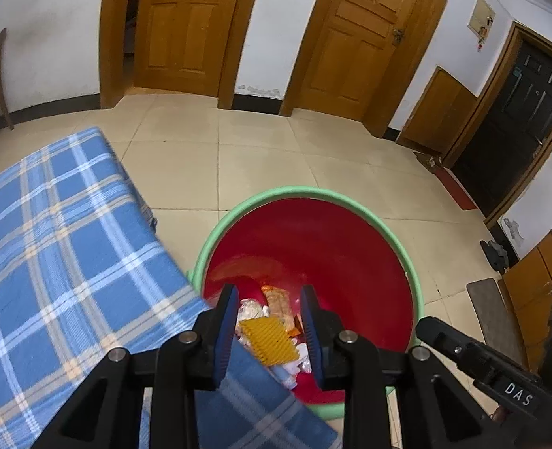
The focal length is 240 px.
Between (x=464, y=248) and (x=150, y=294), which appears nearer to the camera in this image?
(x=150, y=294)

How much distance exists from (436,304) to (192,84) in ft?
6.975

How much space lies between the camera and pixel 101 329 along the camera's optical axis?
12.2cm

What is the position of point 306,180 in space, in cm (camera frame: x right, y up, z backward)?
(15.5, 22.2, -122.1)

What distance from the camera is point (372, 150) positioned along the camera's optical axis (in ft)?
5.669

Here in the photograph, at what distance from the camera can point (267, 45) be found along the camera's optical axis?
124.4 centimetres

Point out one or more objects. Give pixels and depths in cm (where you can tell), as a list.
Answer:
- orange snack wrapper [279,302]: 41.7 cm
- blue plaid cloth [46,260]

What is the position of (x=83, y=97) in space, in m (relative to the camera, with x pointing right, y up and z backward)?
(-1.379, 0.924, -1.157)

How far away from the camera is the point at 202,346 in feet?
0.230

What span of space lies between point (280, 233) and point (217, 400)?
0.235m

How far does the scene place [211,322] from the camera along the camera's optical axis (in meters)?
0.083

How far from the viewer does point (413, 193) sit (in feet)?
4.874

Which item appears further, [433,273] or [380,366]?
[433,273]

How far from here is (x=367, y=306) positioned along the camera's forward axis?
12.23 inches

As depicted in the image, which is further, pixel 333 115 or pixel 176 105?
pixel 333 115

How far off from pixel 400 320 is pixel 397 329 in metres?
0.011

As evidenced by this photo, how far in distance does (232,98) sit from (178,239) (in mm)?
1148

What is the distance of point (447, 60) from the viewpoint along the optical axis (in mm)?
1318
